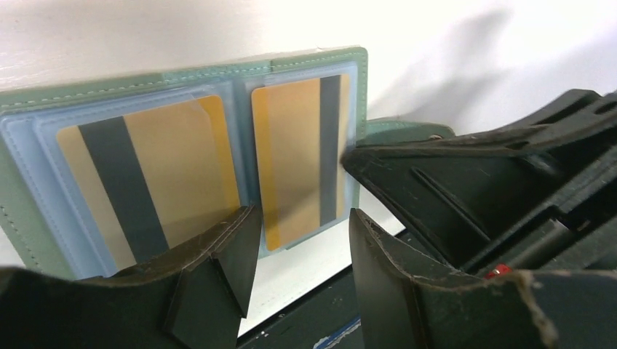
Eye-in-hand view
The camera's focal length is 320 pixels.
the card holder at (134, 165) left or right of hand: left
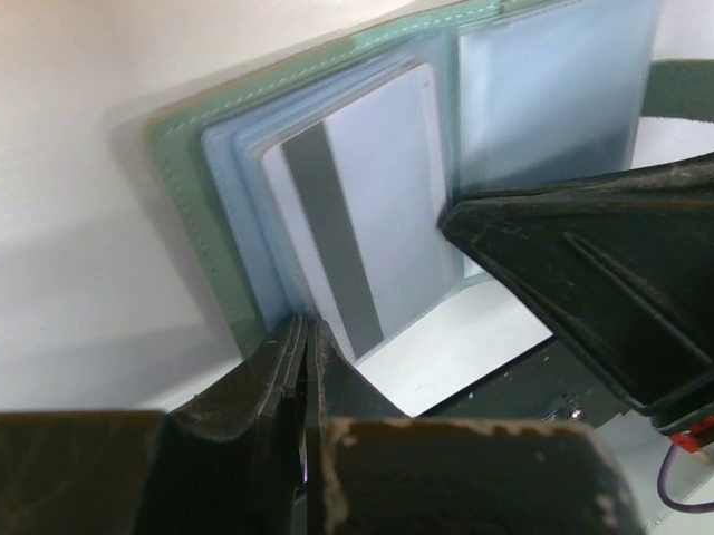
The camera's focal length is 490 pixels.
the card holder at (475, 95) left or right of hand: right
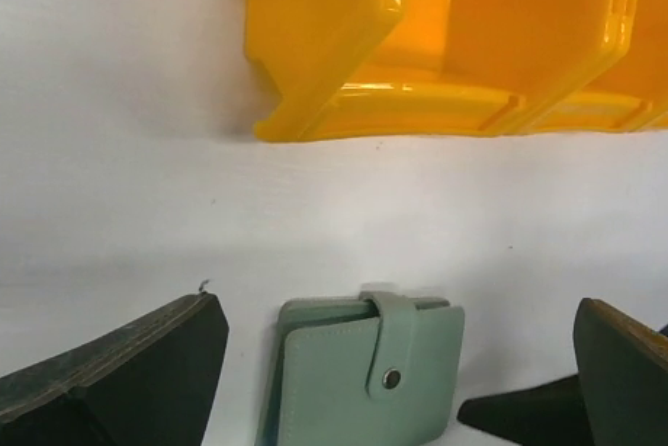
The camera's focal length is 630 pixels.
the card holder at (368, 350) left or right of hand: left
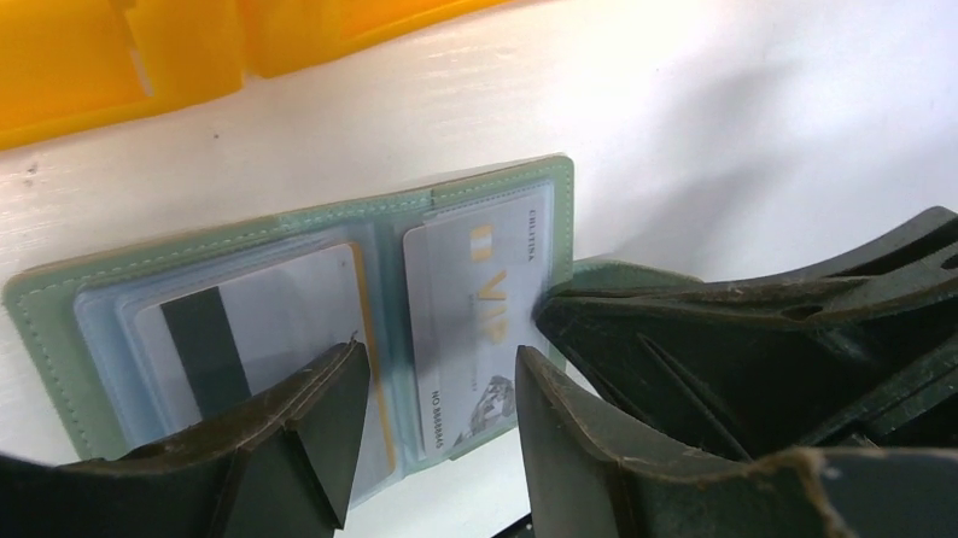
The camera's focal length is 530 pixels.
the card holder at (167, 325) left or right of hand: left
